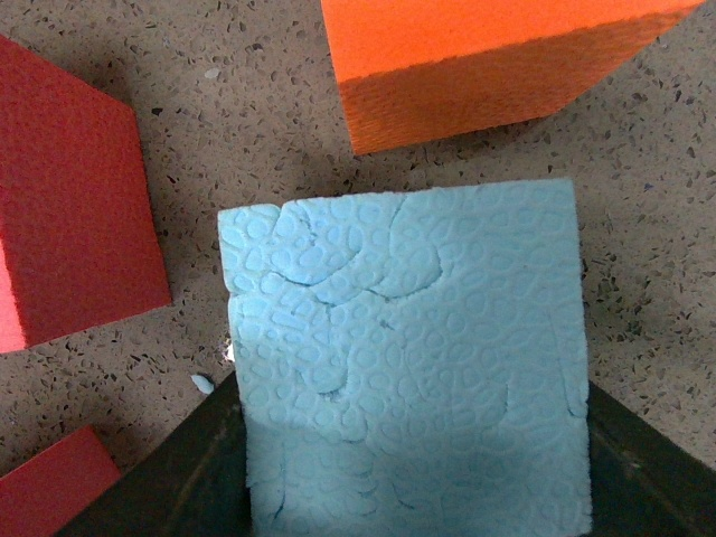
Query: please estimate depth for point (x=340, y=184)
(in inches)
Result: Around 5.2 inches
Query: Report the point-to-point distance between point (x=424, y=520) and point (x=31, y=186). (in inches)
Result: Around 3.6 inches
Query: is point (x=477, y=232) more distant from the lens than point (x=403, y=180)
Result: Nope
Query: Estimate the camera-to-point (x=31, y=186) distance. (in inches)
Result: Around 3.3 inches
